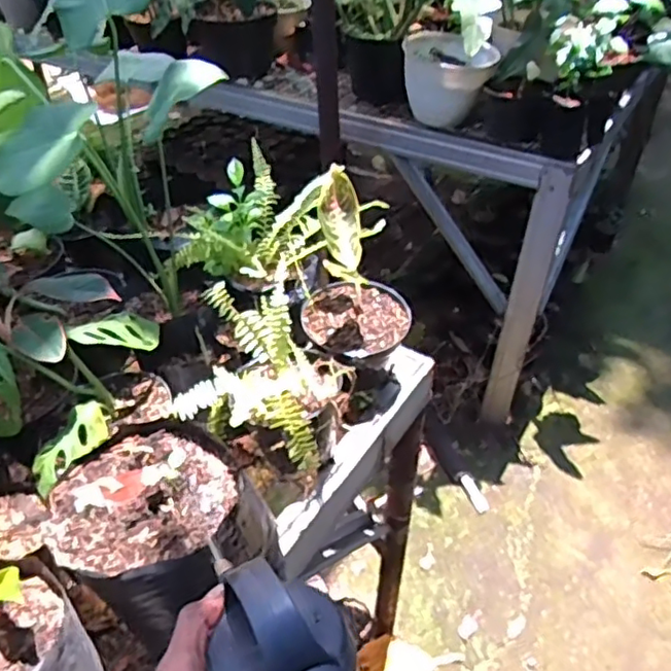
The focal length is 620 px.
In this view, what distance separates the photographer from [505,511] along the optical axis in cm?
159.7

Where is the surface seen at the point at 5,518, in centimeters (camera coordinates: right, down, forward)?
(-31.4, 17.4, 59.1)

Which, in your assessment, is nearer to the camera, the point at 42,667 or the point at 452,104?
the point at 42,667

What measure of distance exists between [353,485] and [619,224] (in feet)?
6.745

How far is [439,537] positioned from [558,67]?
1.096m

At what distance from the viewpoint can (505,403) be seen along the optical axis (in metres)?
1.764

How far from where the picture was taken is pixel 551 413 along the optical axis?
183.1 cm

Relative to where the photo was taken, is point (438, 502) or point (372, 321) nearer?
point (372, 321)

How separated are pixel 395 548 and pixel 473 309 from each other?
96.6 cm

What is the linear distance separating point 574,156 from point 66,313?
1.008 m

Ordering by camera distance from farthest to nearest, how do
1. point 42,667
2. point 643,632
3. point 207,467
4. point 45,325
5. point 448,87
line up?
point 643,632, point 448,87, point 45,325, point 207,467, point 42,667

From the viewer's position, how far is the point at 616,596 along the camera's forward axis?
1.469 m

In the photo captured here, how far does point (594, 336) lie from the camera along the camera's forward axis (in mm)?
2062

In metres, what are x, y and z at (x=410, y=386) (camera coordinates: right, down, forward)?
(0.097, 0.066, 0.810)

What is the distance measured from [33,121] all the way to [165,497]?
15.36 inches

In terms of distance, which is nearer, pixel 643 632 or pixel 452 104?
pixel 452 104

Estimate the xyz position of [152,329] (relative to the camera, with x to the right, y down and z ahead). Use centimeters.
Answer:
(-20.6, -0.6, 70.0)

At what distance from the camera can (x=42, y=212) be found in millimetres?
695

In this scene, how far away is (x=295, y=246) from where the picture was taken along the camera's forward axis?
85.1cm

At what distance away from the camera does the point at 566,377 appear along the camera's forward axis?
77.69 inches

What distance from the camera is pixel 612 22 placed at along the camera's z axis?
1170 mm

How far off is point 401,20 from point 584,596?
1369mm

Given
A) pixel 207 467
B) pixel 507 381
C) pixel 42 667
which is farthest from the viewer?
pixel 507 381
